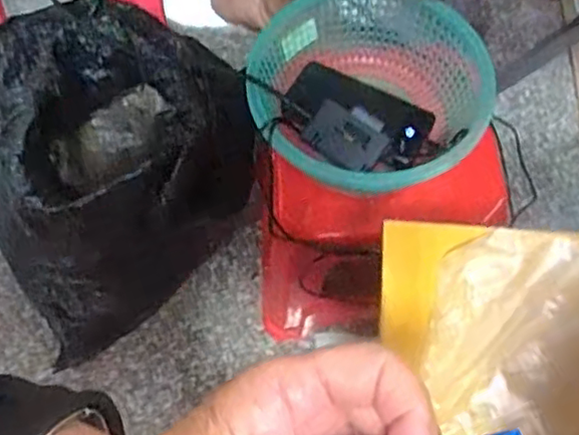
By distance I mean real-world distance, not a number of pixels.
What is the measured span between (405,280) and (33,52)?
2.000 feet

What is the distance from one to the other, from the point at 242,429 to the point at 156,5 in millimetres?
896

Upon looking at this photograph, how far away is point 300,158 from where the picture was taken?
1.987ft

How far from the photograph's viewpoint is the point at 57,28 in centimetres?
80.4

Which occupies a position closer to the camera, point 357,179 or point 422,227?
point 422,227

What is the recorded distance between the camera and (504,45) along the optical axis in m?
1.123

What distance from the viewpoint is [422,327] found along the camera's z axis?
1.243 feet

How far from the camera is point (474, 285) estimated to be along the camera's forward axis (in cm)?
39.1

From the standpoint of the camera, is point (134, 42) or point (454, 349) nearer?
point (454, 349)

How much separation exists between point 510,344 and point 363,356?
0.193 m

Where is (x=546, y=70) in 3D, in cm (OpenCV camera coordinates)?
(43.3, -24.7, 108.5)

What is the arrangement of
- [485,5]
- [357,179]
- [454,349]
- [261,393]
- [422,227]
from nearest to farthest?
[261,393], [454,349], [422,227], [357,179], [485,5]

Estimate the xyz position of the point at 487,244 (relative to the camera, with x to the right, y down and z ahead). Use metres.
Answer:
(0.123, 0.017, 0.401)

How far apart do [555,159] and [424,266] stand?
28.32 inches

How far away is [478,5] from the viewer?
112.7 cm

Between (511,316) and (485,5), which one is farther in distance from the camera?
(485,5)

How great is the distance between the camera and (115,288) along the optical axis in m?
0.886

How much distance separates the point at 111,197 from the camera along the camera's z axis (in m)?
0.811

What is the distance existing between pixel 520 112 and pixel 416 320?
77.5 cm

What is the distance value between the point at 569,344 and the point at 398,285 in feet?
0.344

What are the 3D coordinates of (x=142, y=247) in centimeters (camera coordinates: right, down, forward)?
(-19.3, 4.0, 85.7)

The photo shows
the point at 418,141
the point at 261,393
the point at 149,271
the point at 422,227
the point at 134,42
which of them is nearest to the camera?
the point at 261,393

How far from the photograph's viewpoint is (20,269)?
850 millimetres
